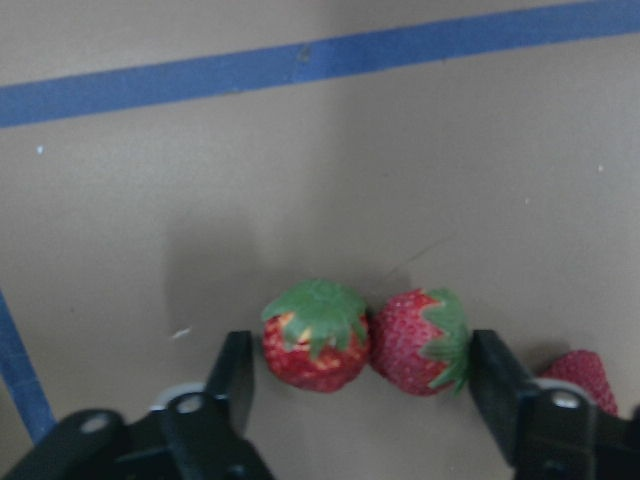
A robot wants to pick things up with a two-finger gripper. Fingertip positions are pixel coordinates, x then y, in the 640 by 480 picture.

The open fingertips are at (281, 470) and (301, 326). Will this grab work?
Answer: No

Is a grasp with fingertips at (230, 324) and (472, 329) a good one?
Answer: Yes

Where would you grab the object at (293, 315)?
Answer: [[349, 387], [367, 244]]

